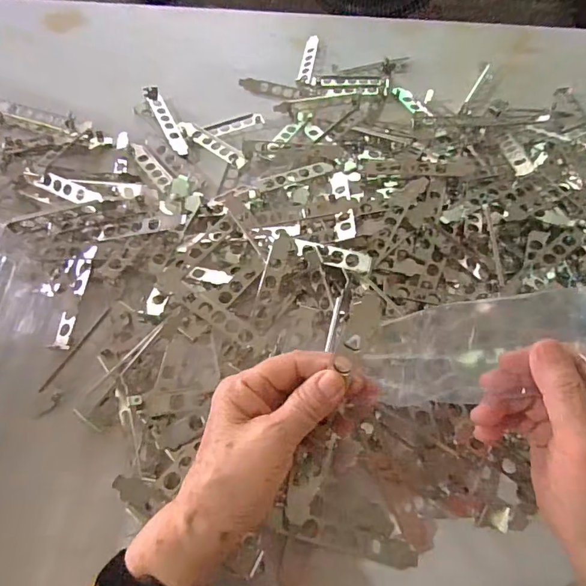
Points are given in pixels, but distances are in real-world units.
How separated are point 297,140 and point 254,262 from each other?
206 millimetres

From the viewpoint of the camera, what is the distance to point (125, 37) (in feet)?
2.304

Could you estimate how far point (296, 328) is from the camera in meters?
0.429

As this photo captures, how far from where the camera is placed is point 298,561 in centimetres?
33.6

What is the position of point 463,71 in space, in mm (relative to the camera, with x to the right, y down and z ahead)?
(249, -325, 653)

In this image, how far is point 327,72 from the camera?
2.109 ft

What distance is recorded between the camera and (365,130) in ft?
1.834

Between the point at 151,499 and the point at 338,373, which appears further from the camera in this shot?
the point at 151,499

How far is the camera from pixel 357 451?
14.56 inches

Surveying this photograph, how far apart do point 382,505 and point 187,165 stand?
42.8 centimetres

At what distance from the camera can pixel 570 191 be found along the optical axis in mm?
500

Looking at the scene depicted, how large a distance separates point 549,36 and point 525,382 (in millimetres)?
688

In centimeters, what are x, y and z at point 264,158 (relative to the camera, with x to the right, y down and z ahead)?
(-3.5, -16.4, 54.5)

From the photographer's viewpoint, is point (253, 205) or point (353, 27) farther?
point (353, 27)

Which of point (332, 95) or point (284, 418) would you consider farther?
point (332, 95)

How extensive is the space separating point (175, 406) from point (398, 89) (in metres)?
0.507

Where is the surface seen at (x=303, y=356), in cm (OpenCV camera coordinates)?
(0.7, 4.3, 30.2)

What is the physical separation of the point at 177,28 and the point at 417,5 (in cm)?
59.5

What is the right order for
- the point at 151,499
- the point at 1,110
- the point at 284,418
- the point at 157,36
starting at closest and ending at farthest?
1. the point at 284,418
2. the point at 151,499
3. the point at 1,110
4. the point at 157,36

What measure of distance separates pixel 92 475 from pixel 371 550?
0.232 meters

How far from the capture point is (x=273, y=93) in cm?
61.8

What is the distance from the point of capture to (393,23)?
0.755 metres

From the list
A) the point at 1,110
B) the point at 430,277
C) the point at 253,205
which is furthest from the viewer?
the point at 1,110
